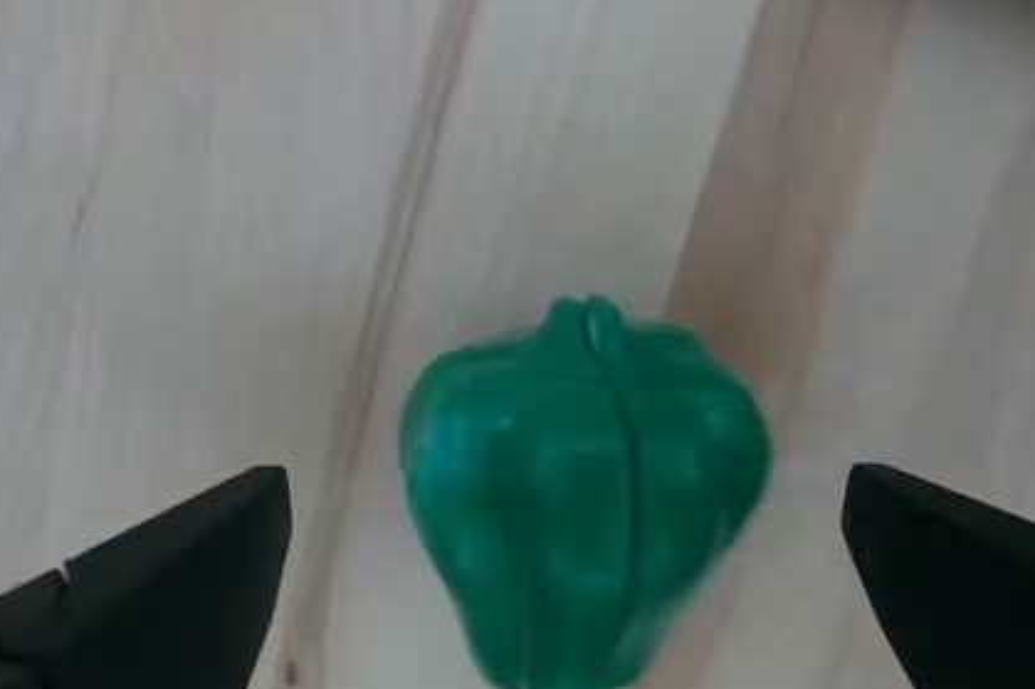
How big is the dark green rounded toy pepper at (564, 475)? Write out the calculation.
Real size ≈ 5.4 cm
Edge pixels: (462, 622), (669, 327)
Apparent size = √((669 − 462)² + (622 − 327)²) = 360 px
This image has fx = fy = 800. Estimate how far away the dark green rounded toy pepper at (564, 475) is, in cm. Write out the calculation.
Distance from the camera = focal length × real size ÷ apparent size = 800 × 5.4 ÷ 360 = 12.0 cm
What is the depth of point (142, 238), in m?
0.130
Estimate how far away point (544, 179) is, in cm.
12.9
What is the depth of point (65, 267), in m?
0.131
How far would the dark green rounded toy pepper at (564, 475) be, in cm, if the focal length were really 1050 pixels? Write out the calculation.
Distance from the camera = focal length × real size ÷ apparent size = 1050 × 5.4 ÷ 360 = 15.8 cm
